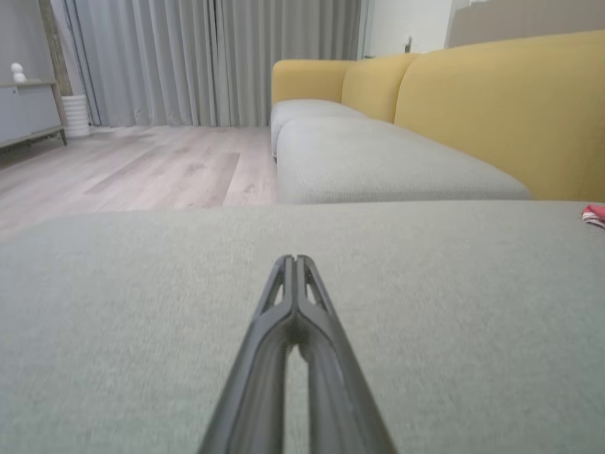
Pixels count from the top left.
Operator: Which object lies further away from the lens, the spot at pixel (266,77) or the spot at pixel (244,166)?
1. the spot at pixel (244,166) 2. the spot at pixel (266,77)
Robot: 2. the spot at pixel (266,77)
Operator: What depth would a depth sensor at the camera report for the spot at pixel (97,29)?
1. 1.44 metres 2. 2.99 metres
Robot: 2. 2.99 metres
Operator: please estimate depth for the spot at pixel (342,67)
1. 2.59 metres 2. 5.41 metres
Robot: 1. 2.59 metres
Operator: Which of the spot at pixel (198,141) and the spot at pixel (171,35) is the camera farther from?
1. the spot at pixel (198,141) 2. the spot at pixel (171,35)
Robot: 2. the spot at pixel (171,35)
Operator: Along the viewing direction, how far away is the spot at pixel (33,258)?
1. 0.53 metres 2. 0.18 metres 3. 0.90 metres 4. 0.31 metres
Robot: 4. 0.31 metres
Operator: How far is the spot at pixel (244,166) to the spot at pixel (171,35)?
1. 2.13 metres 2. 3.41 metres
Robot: 1. 2.13 metres
